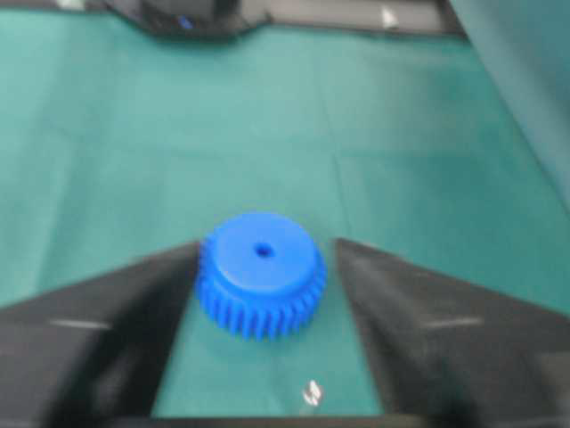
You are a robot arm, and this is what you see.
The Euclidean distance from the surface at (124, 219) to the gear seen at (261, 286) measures 14.3 centimetres.
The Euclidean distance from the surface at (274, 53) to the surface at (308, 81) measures 6.0 centimetres.
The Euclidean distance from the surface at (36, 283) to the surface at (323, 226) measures 21.8 centimetres.
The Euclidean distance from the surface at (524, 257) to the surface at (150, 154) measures 32.8 centimetres.
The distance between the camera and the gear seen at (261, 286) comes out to 36.4 centimetres.
